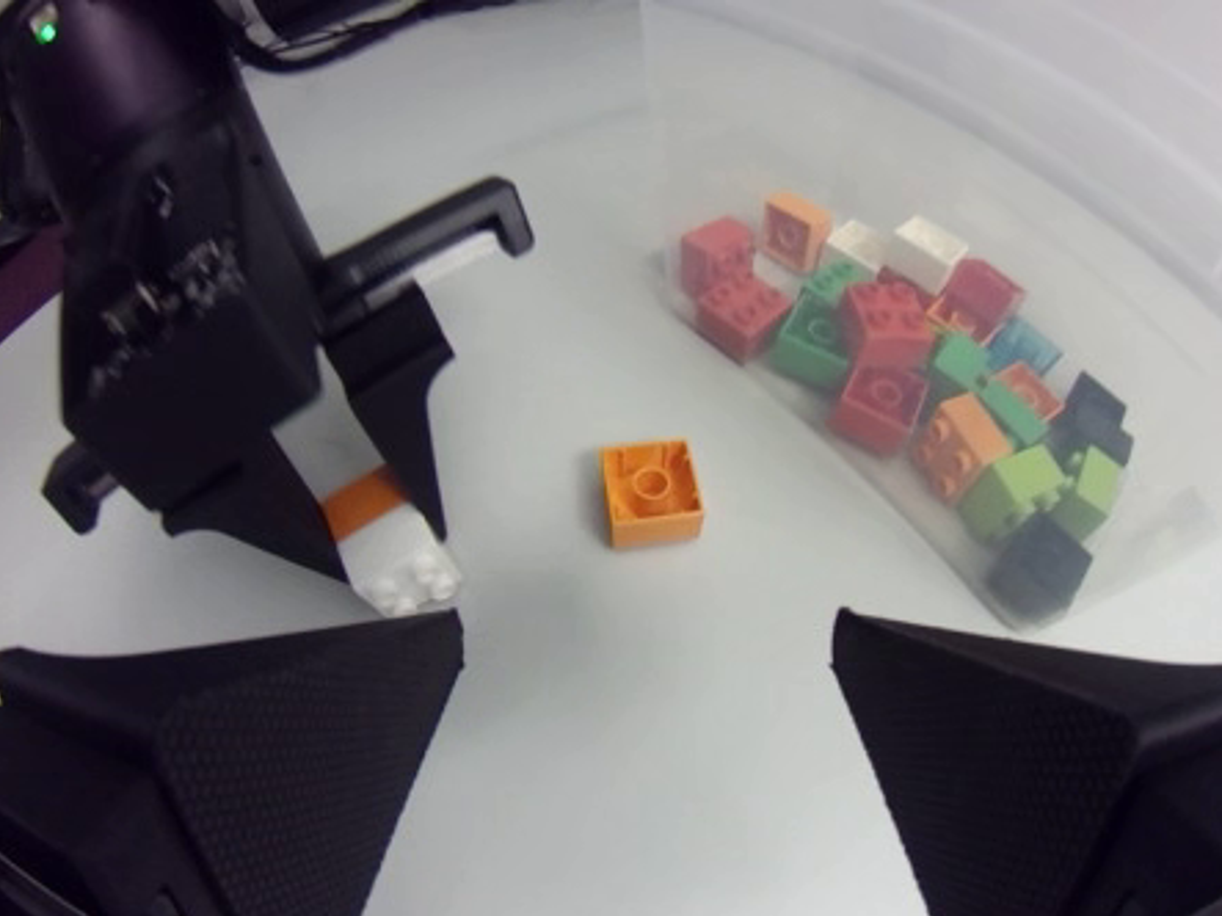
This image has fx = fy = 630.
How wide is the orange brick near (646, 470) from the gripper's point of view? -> 0.031 m
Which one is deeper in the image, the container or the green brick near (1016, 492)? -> the green brick
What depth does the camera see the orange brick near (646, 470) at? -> 0.221 m
